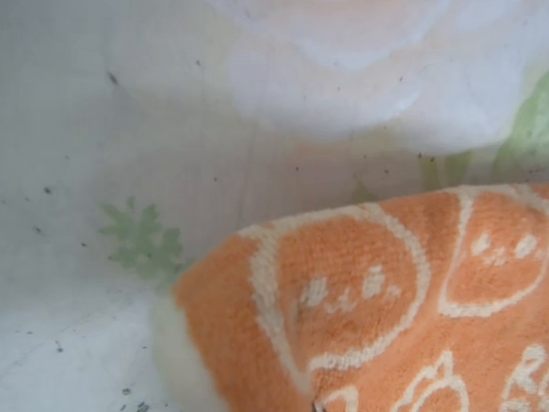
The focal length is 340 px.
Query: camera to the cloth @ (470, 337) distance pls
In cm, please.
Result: 10.9 centimeters
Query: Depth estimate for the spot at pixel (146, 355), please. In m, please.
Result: 0.120 meters
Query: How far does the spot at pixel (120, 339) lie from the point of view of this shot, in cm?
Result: 11.7 centimeters
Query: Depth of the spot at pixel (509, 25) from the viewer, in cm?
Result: 10.7 centimeters
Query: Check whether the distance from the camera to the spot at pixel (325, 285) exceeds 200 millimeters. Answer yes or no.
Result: no
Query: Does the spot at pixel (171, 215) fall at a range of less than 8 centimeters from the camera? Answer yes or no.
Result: no
